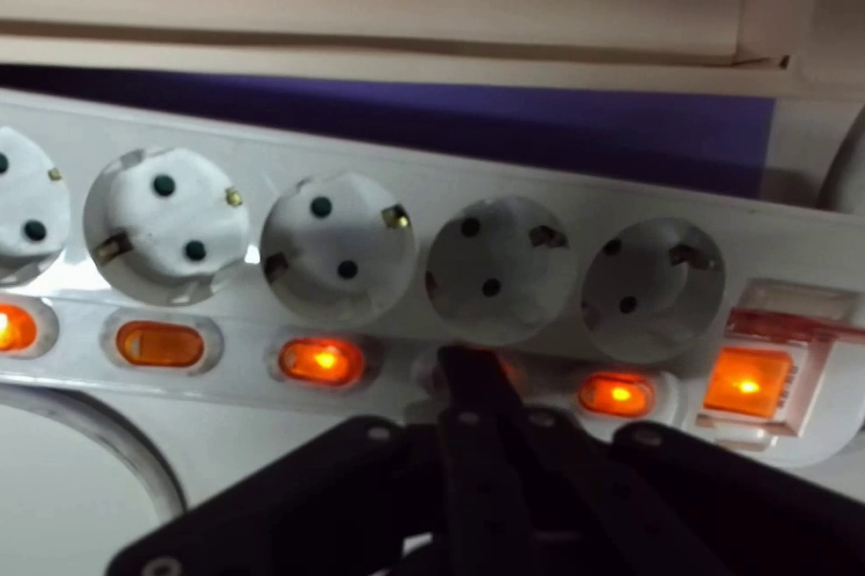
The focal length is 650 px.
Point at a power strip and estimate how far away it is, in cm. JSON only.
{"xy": [101, 216], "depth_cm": 16.4}
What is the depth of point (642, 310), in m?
0.189
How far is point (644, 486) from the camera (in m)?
0.099
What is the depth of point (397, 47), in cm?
18.1
